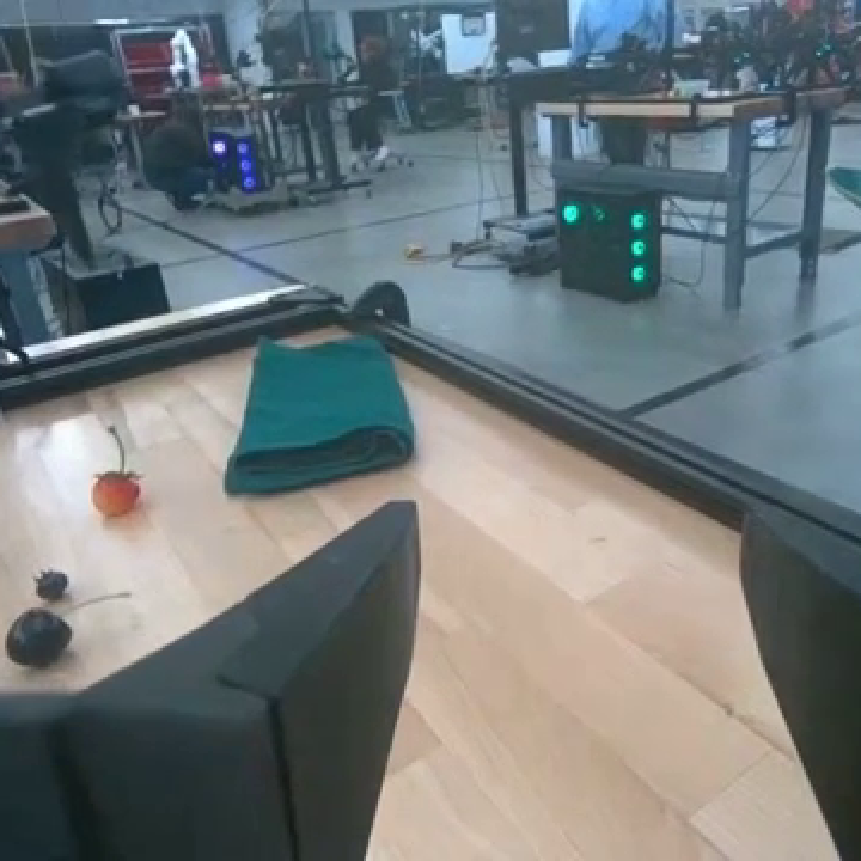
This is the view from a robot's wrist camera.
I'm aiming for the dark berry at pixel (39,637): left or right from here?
left
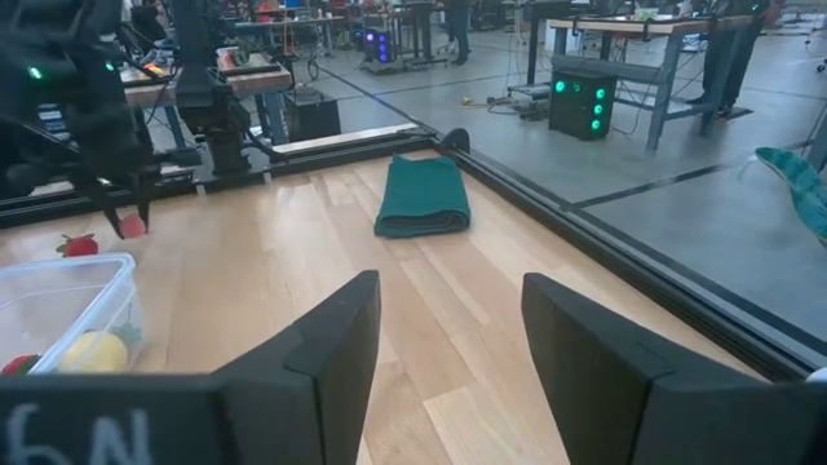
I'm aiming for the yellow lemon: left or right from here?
left
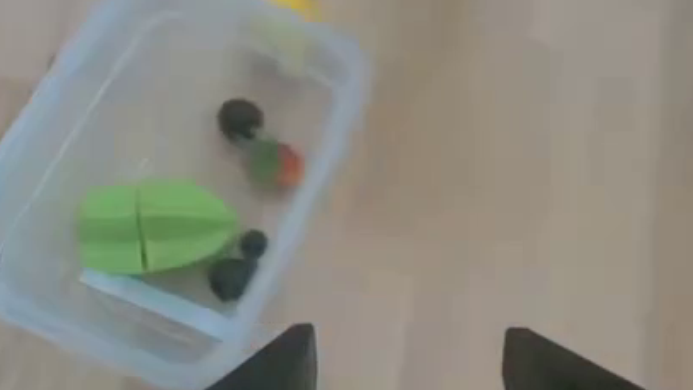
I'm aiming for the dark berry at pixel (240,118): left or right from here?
left
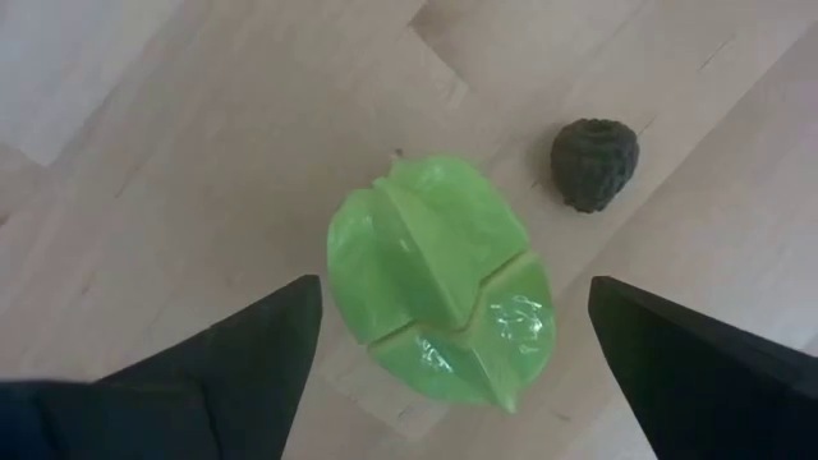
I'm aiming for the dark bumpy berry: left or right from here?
right
